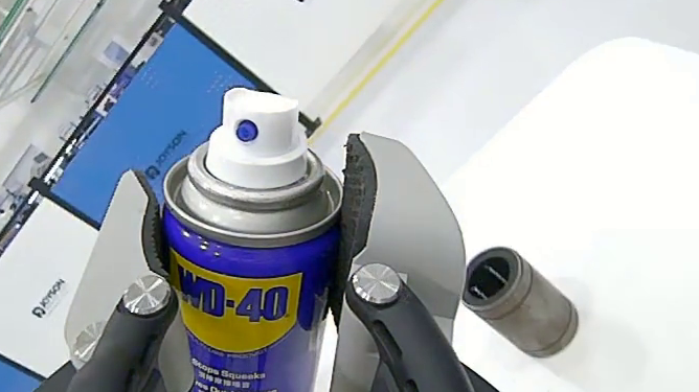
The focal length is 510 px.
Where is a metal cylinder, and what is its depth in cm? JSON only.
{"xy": [522, 302], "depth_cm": 32.5}
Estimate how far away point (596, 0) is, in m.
1.682
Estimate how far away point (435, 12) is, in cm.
278.7
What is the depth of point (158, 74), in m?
2.878
